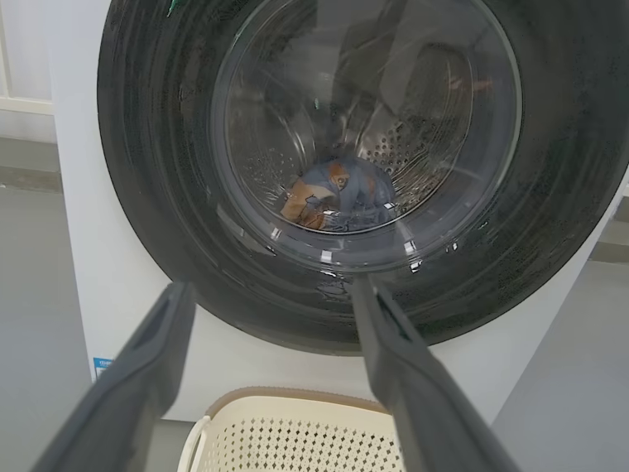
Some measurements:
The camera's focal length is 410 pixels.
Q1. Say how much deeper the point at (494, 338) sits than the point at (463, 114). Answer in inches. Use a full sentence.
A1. From the viewpoint, the point at (494, 338) is farther than the point at (463, 114) by approximately 4.3 inches.

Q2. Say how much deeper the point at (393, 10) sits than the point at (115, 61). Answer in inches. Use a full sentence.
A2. From the viewpoint, the point at (393, 10) is farther than the point at (115, 61) by approximately 1.8 inches.

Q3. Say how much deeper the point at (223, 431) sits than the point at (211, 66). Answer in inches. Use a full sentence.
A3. From the viewpoint, the point at (223, 431) is farther than the point at (211, 66) by approximately 5.5 inches.

